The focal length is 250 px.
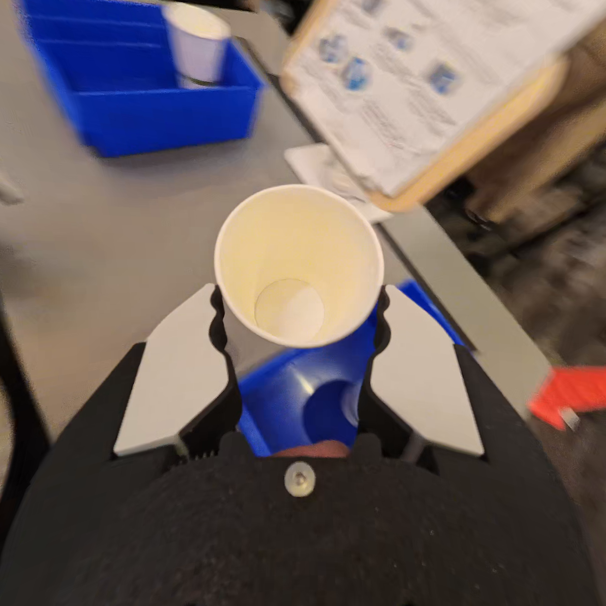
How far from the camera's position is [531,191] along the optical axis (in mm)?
1244

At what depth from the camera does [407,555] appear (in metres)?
0.040

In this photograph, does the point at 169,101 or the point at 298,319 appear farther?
the point at 169,101

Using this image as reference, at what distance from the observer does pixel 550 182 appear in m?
1.670

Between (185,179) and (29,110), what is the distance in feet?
0.803

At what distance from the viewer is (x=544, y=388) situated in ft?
4.510

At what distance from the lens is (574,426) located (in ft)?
4.863

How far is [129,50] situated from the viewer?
457 millimetres

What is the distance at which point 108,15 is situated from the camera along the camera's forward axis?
16.25 inches

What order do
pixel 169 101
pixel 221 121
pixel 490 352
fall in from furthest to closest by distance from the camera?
pixel 490 352
pixel 221 121
pixel 169 101

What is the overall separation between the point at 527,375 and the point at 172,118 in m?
0.797

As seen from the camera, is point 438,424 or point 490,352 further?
point 490,352

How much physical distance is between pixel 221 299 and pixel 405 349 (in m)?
0.083

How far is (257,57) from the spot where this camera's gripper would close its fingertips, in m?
0.806

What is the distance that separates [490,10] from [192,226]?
462mm

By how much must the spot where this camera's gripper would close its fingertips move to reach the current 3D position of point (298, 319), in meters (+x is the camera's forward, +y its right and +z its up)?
(0.046, -0.003, -0.022)

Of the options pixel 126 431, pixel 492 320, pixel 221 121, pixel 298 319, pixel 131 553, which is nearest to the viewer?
pixel 131 553

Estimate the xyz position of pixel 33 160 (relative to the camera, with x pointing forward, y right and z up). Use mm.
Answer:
(369, -391, 207)

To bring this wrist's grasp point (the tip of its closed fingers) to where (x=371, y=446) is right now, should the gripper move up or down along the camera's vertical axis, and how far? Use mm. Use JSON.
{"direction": "down", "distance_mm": 42}

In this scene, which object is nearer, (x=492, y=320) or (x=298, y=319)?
(x=298, y=319)

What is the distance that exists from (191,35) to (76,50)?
7.45 inches

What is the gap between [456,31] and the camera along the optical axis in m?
0.310

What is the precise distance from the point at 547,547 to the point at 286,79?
1.889 ft

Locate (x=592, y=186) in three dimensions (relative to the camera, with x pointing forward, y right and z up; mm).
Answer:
(3042, 3465, 1392)

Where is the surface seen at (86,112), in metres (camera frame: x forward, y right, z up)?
(0.335, -0.286, 0.251)

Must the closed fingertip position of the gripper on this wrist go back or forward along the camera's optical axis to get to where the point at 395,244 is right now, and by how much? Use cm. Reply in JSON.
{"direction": "forward", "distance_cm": 39.6}

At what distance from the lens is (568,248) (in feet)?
5.625
